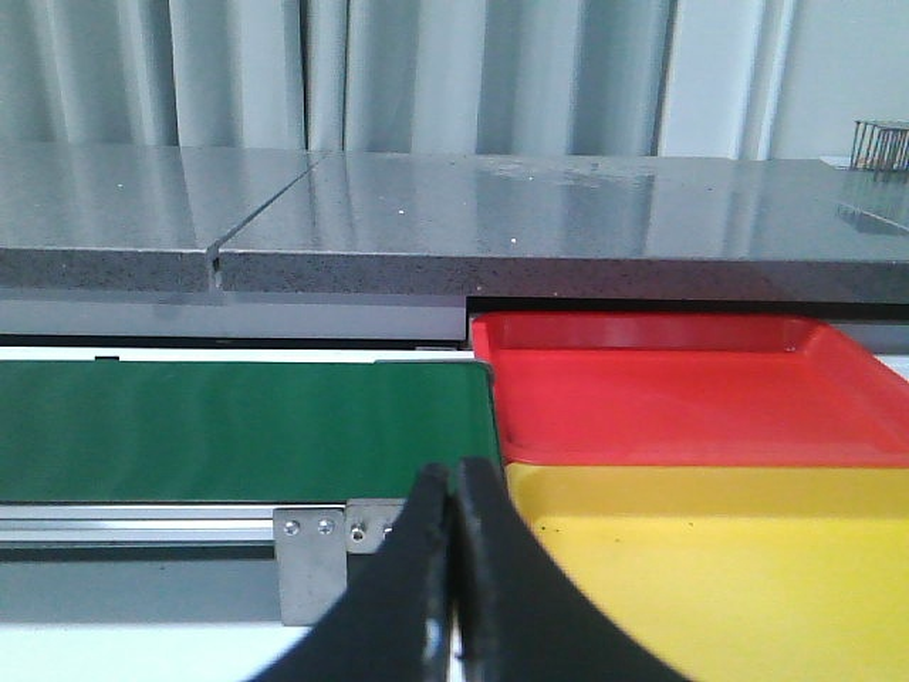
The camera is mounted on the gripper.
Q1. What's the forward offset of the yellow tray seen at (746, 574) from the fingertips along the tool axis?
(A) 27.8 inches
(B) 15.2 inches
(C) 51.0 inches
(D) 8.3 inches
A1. D

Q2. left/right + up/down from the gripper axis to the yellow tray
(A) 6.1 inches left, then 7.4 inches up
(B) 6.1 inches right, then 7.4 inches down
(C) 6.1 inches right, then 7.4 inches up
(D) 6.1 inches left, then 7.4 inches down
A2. B

